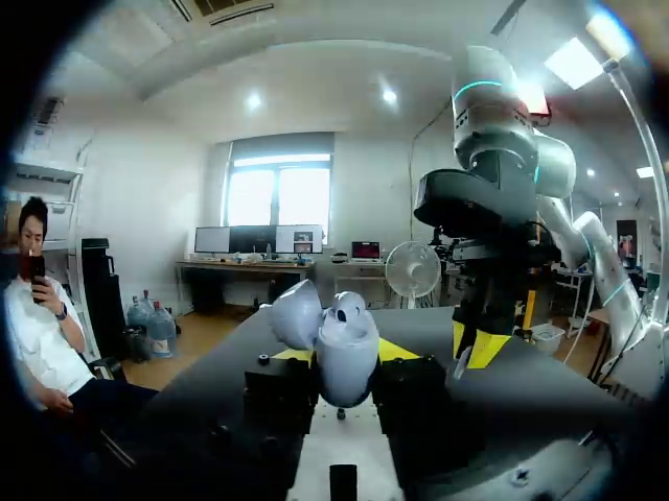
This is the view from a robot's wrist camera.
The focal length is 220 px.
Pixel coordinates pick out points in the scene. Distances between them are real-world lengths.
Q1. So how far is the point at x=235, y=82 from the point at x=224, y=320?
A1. about 2.65 m

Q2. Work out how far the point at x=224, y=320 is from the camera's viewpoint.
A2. about 2.25 m

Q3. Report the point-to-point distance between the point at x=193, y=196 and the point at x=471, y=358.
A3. about 3.26 m

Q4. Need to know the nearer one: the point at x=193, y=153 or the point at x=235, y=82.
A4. the point at x=235, y=82

